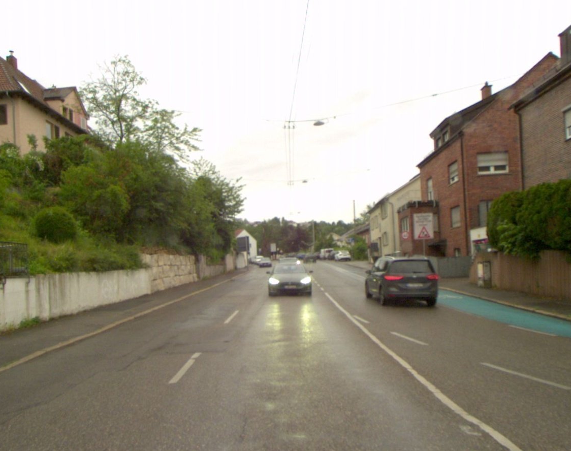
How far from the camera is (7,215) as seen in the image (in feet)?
47.7

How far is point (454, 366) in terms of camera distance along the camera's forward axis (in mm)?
7381

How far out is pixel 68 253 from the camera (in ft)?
49.8

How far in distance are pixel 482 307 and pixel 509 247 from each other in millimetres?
2715

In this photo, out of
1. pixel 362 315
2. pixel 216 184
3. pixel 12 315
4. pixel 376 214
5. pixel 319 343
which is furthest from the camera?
pixel 376 214

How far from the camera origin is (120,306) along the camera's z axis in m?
18.0

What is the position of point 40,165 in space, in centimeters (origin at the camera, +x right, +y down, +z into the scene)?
(-1226, -293, 2248)

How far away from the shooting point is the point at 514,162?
2879 centimetres

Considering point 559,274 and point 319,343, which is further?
point 559,274

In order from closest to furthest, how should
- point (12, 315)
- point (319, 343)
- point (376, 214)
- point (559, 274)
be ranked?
point (319, 343) < point (12, 315) < point (559, 274) < point (376, 214)

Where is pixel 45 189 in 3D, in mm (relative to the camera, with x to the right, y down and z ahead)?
(-11235, -1637, 20910)

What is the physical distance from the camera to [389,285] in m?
14.6

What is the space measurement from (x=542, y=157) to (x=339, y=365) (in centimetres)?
1830

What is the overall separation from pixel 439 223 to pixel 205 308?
73.7 ft

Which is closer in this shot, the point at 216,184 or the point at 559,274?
the point at 559,274

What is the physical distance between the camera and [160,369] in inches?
293

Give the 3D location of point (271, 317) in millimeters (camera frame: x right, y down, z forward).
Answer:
(-486, 2789, 13711)

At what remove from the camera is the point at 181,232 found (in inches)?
1335

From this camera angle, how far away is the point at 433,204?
113 feet

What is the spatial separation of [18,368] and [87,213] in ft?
43.5

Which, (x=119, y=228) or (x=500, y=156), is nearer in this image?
(x=119, y=228)

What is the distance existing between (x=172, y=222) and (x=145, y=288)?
1097cm

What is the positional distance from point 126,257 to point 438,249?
2268 cm
